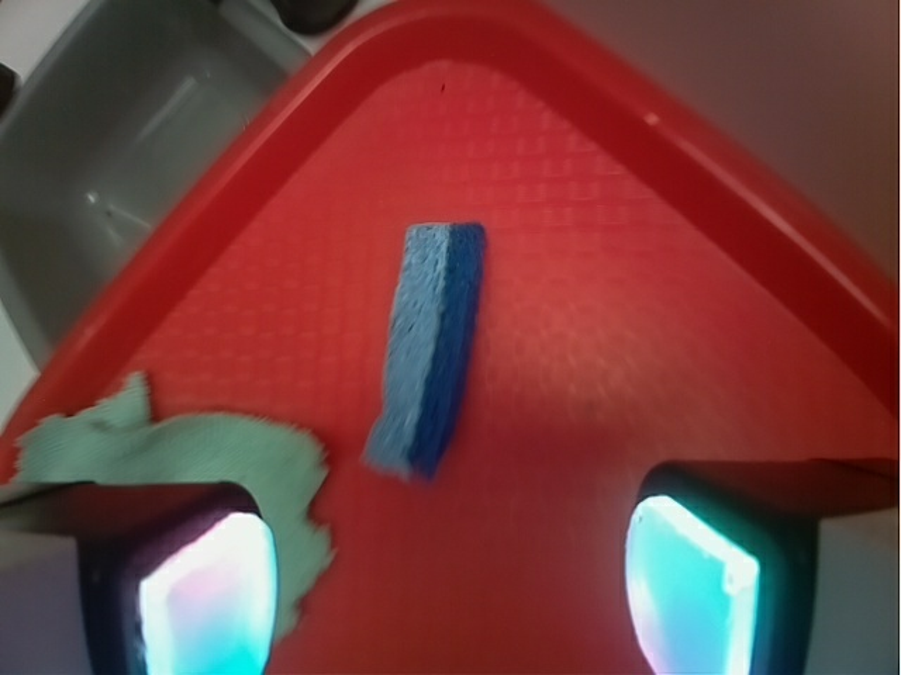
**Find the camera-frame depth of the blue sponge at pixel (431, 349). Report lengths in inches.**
6.3

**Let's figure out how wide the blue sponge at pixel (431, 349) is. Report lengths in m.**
0.030

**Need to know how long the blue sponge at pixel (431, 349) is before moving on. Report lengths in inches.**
3.5

